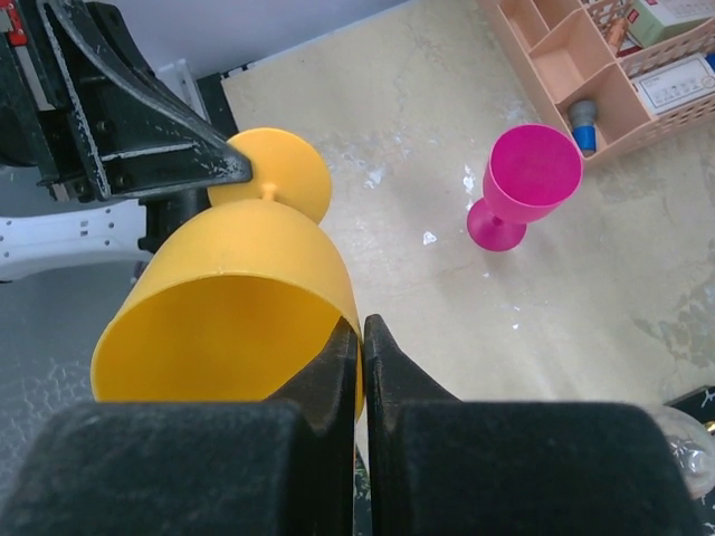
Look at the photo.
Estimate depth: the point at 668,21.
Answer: 51.8 centimeters
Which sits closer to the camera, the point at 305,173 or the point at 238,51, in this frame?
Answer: the point at 305,173
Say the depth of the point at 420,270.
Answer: 55.5 centimeters
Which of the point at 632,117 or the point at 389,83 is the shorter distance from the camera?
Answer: the point at 632,117
